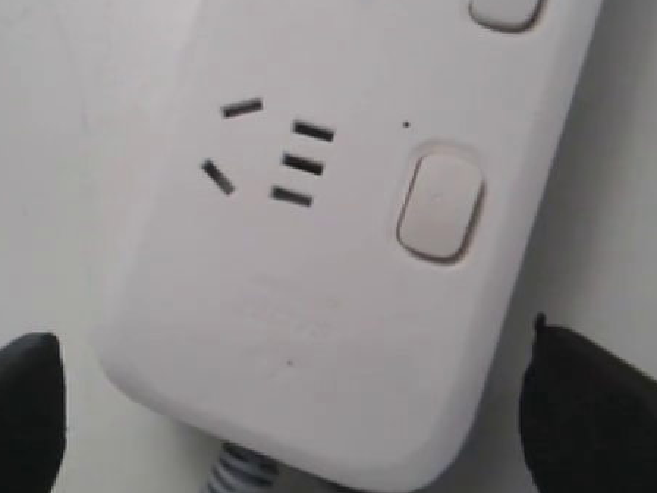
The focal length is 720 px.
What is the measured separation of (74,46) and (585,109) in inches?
4.67

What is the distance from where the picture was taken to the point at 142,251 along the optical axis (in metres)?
0.12

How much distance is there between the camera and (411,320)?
116 mm

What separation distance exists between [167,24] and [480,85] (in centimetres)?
8.4

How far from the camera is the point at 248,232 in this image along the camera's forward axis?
0.394 feet

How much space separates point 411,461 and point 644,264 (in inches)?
2.73

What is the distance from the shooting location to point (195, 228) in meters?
0.12

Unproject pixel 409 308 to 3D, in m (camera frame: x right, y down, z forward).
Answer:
(0.013, 0.010, 0.116)

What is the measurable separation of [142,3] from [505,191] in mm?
102

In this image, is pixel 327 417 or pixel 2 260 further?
pixel 2 260

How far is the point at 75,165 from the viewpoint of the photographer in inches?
6.61

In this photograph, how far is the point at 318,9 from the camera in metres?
0.12

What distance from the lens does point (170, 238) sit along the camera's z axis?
0.12m

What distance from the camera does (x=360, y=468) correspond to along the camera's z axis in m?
0.12

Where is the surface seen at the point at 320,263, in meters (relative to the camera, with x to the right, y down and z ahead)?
(-0.001, 0.003, 0.118)

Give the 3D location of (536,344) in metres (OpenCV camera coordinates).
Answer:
(0.033, 0.016, 0.119)

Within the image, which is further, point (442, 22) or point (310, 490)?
point (310, 490)

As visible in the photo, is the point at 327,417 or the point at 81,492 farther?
the point at 81,492

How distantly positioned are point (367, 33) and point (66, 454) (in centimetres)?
11.2

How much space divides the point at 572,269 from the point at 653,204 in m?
0.02

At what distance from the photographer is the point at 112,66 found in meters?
0.17
